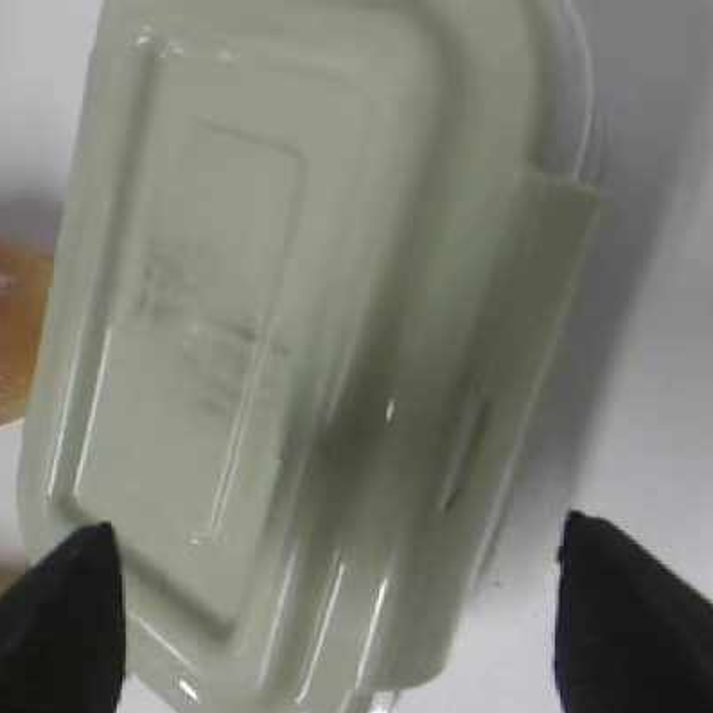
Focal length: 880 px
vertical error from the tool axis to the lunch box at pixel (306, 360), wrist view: up by 19 mm
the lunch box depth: 146 mm
